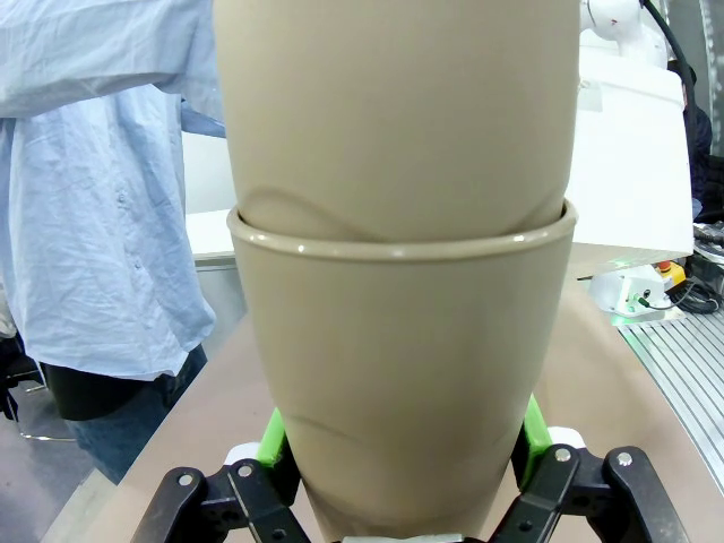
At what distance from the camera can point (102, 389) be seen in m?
0.47

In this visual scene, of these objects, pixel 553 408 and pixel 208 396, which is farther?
pixel 208 396

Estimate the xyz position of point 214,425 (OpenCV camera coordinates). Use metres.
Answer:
(-0.174, 0.172, 0.436)

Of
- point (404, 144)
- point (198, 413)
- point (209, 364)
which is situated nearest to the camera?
point (404, 144)

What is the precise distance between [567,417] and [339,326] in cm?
40.7

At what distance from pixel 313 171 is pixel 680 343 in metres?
0.95

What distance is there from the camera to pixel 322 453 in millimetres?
95

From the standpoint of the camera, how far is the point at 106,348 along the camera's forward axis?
449 mm

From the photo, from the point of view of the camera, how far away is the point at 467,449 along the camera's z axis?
0.293 ft

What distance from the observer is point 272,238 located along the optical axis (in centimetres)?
7.2

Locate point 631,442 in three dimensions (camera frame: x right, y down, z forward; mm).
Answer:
(271, 166, 328)

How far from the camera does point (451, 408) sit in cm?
8.1

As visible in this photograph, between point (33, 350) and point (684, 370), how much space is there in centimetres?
108.0

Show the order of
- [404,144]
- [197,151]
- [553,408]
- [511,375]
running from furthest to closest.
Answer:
1. [197,151]
2. [553,408]
3. [511,375]
4. [404,144]

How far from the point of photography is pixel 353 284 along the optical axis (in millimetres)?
69

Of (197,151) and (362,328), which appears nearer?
(362,328)

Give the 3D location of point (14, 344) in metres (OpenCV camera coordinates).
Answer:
(-1.851, 0.350, 1.581)

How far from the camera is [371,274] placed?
0.07 m

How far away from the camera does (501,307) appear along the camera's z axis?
7.2 centimetres

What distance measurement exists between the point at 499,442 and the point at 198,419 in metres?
0.44

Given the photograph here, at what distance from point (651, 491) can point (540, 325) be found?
0.05 m

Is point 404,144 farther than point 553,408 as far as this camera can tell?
No
